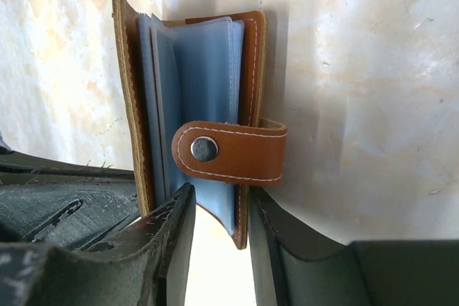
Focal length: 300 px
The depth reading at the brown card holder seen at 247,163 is 10.8cm.
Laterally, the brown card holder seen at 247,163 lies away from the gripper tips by 1.0cm right.
